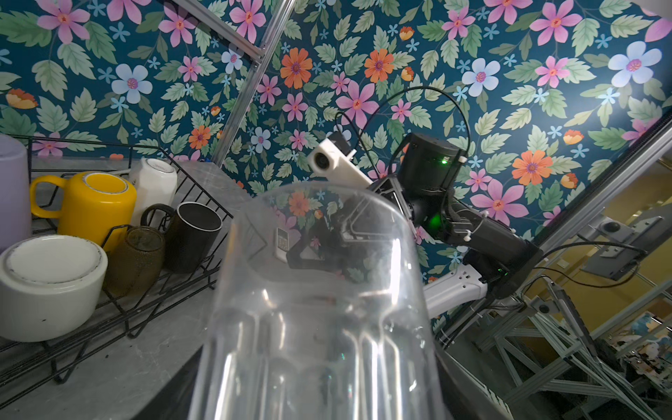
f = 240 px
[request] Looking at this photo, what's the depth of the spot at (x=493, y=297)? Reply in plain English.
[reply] The depth of the spot at (x=493, y=297) is 44.8 centimeters.
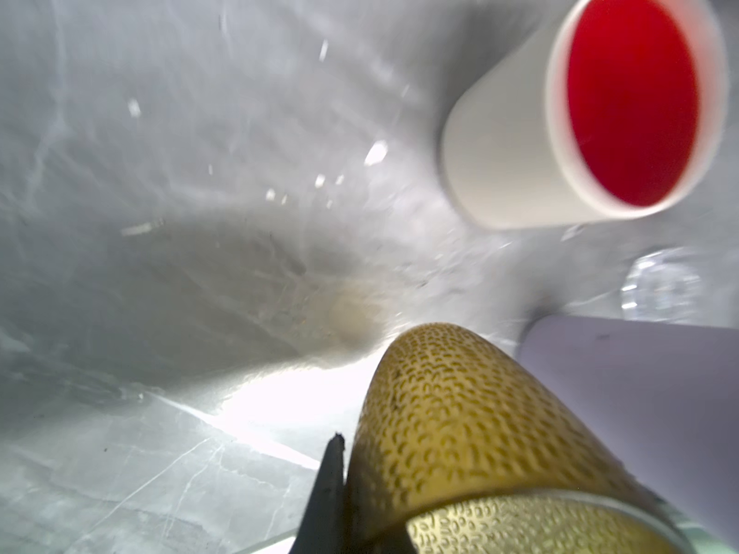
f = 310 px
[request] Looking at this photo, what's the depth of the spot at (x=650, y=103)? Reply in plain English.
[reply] The depth of the spot at (x=650, y=103) is 15.0 centimeters.
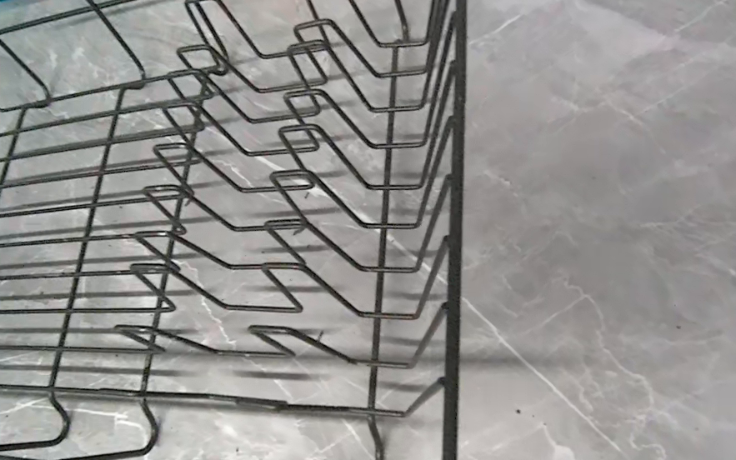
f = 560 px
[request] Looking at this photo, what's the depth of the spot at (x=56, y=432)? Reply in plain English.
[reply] The depth of the spot at (x=56, y=432) is 36.6 centimeters.
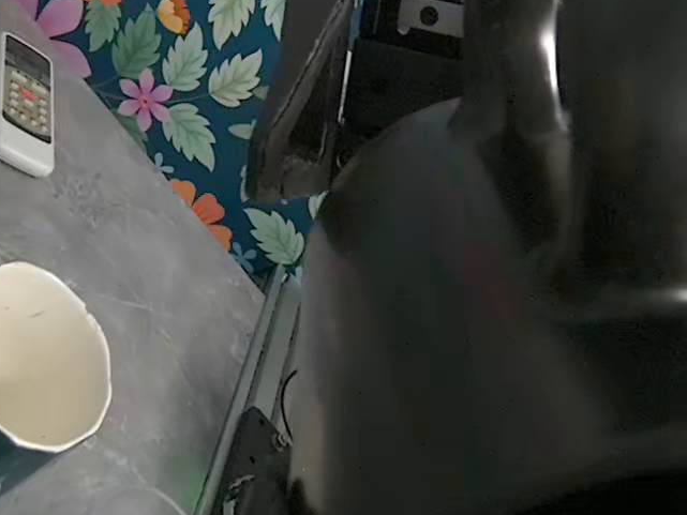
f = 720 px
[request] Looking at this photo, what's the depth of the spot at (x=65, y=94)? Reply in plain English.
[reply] The depth of the spot at (x=65, y=94) is 63.8 centimeters.
